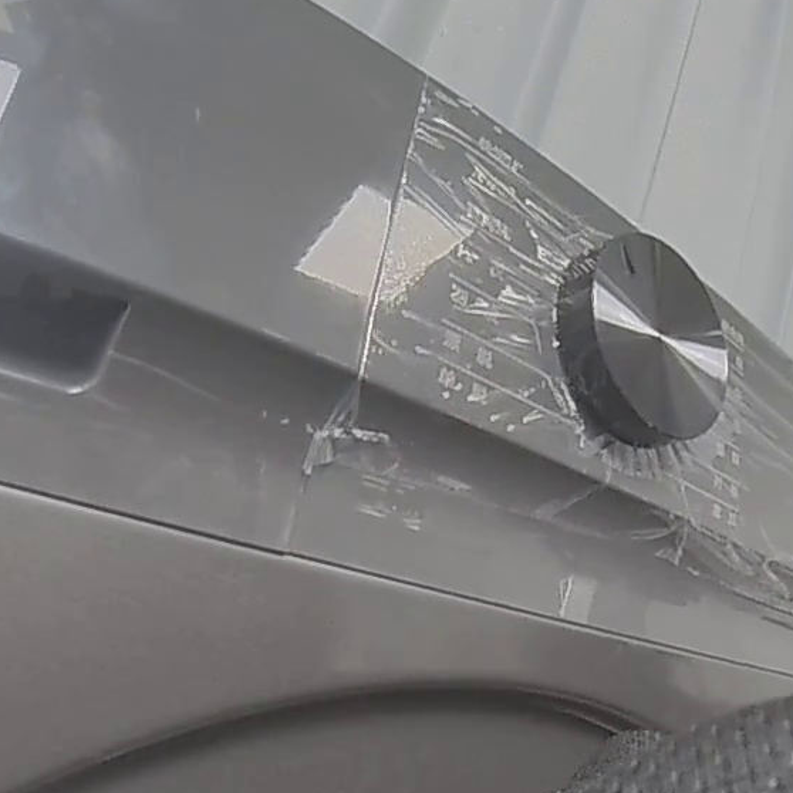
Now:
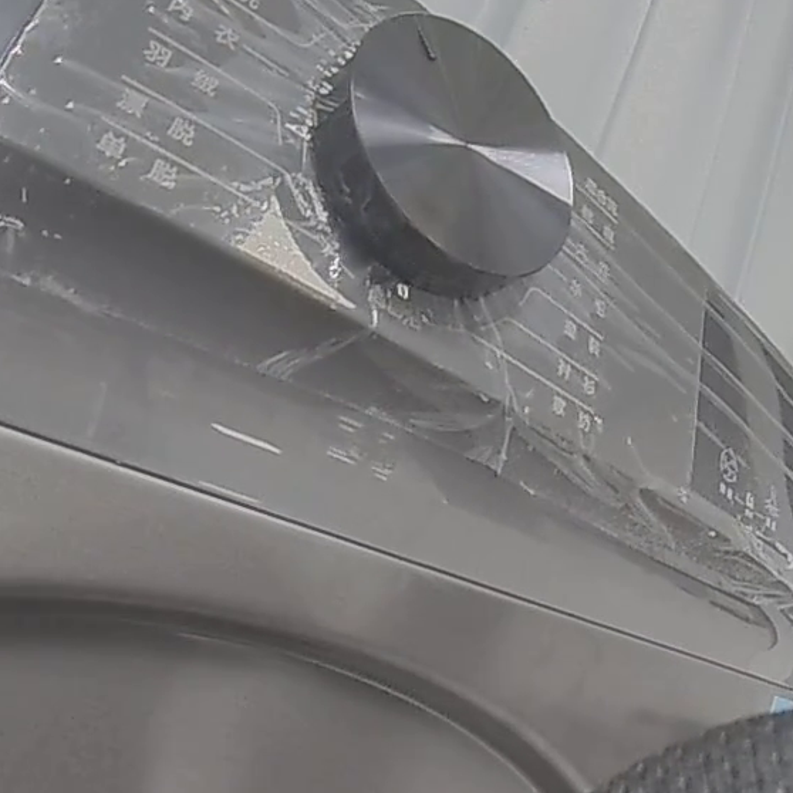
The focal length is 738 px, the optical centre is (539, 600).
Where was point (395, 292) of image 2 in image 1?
[617, 451]
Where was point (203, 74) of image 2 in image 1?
[488, 306]
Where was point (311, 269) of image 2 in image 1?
[570, 448]
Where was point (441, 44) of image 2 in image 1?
[641, 258]
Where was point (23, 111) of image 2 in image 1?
[391, 360]
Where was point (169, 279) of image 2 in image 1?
[480, 464]
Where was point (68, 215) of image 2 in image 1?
[419, 429]
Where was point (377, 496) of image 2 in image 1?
[601, 593]
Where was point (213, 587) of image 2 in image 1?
[503, 669]
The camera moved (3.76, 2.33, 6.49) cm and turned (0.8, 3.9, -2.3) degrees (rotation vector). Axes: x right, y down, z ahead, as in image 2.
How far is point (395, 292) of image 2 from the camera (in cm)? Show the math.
Same point in image 1: (617, 451)
Lens distortion: too large to triangulate
Depth: about 13.7 cm
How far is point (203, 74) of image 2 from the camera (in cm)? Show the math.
Same point in image 1: (488, 306)
Lens distortion: too large to triangulate
Depth: about 10.5 cm
